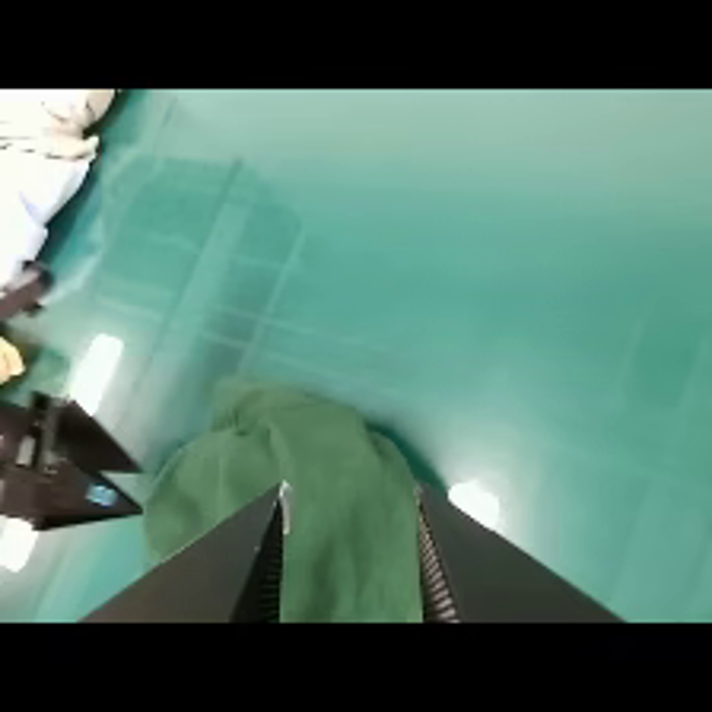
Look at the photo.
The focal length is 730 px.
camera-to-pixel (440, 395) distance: 47.5 centimetres
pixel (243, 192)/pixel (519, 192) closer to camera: pixel (519, 192)
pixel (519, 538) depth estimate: 42.5 centimetres
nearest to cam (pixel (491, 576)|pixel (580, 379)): pixel (491, 576)
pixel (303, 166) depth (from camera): 59.2 centimetres
